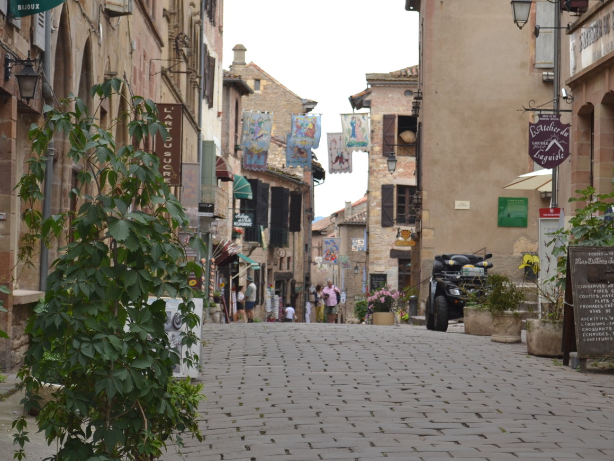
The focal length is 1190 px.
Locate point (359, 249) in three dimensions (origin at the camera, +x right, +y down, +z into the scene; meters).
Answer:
(3.03, 1.09, 68.87)

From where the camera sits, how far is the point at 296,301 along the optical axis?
68577 mm

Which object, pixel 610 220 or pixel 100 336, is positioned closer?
pixel 100 336

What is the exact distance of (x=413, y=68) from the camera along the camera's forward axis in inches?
2101

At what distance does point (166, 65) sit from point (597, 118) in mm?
11621

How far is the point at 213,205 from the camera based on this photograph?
31.6m

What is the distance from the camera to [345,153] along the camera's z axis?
52.4 m

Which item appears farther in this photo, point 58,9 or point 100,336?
point 58,9

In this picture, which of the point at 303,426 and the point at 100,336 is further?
the point at 303,426

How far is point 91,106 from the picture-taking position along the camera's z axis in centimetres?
1646

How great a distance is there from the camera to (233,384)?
10.9 metres

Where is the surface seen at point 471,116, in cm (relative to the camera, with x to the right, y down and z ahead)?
(439, -302, 3145)

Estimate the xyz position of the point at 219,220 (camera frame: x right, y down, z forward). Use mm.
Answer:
(-3144, -372, 42696)

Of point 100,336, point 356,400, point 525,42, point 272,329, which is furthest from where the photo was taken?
point 525,42

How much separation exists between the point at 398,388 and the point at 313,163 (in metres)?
53.7

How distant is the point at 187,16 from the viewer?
2998 centimetres

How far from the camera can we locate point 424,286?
102ft

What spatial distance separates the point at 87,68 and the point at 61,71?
1.72m

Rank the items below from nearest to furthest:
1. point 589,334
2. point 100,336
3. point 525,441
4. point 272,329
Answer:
point 100,336, point 525,441, point 589,334, point 272,329

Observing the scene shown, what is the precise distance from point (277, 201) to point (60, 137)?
4208 cm

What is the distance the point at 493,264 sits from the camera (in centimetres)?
2689

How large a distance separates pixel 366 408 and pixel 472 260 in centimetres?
1450

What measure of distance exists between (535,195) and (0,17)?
883 inches
